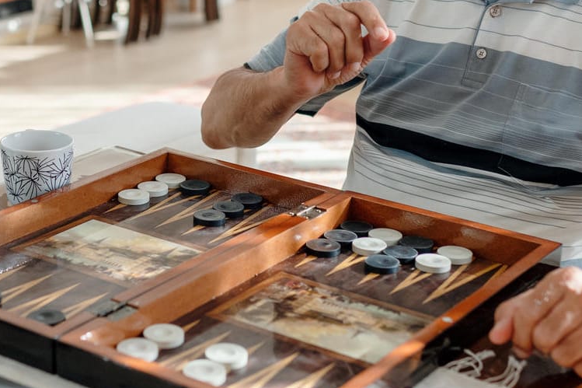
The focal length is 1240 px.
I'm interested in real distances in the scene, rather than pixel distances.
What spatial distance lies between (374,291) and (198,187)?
0.97 feet

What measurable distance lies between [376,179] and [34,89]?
9.01ft

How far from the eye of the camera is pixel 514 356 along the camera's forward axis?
1134 millimetres

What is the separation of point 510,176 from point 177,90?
9.02 ft

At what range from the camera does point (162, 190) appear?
139cm

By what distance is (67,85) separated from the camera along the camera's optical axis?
4344 mm

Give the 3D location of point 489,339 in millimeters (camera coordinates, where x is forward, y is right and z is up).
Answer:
(1158, 179, -132)

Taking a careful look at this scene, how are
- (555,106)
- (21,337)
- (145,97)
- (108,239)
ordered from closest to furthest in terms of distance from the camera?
(21,337) < (108,239) < (555,106) < (145,97)

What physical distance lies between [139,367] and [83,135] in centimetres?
115

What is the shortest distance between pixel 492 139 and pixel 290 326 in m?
0.64

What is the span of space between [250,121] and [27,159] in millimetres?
406

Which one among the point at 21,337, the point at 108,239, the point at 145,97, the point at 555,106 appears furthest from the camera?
the point at 145,97

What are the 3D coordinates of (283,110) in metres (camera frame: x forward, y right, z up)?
(1.63, -0.01, 0.11)

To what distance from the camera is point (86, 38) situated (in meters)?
4.88

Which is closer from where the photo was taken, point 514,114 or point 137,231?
point 137,231

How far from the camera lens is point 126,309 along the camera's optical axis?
1086mm

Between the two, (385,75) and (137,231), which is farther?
(385,75)

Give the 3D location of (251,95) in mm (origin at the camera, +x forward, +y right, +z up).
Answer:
(1644, -53, 131)

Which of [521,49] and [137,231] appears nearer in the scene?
[137,231]

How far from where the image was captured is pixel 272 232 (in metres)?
1.25

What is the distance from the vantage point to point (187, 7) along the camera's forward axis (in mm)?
5549

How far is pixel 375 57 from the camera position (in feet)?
5.58

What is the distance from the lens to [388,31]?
4.48 feet
